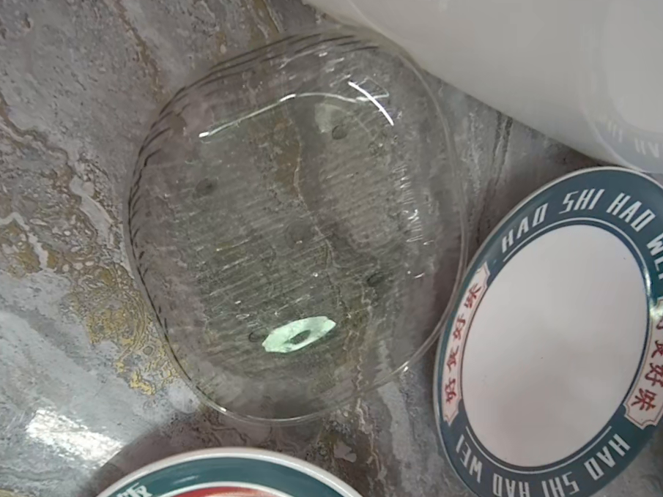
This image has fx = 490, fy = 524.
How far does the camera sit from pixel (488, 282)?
Approximately 26.4 centimeters.
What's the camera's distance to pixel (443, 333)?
About 24.5 centimeters from the camera.
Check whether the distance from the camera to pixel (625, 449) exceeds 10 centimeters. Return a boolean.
True
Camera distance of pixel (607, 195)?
The depth is 28.6 centimeters.
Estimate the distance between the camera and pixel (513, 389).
About 28.8 centimeters from the camera.
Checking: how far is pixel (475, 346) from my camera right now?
I'd estimate 26.9 centimeters.
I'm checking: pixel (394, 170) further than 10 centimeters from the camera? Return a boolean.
True
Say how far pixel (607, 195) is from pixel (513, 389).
Straight line: 10.7 centimeters.
